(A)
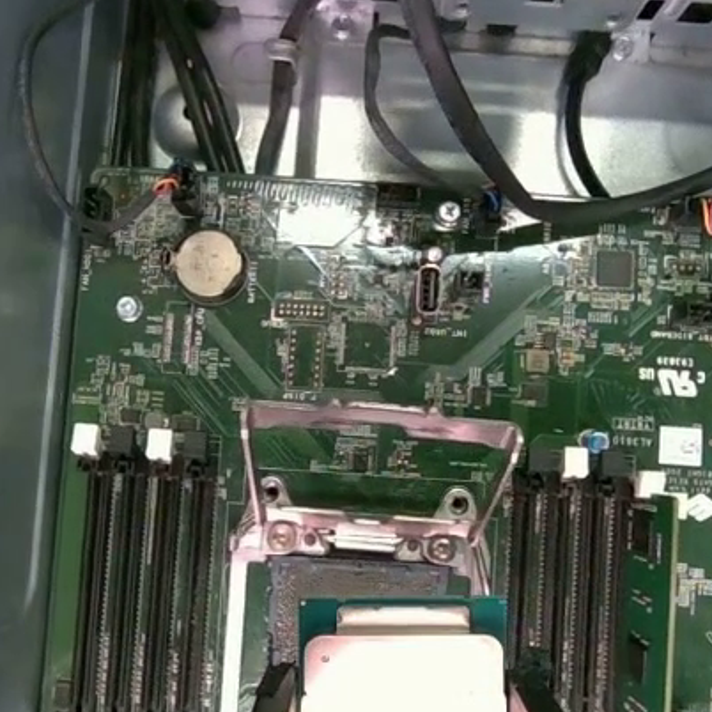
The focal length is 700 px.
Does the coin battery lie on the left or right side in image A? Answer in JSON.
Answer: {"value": "left"}
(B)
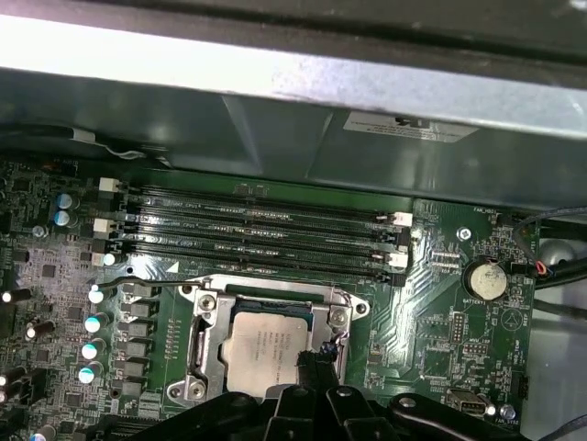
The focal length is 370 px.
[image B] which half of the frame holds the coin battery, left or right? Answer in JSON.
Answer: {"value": "right"}
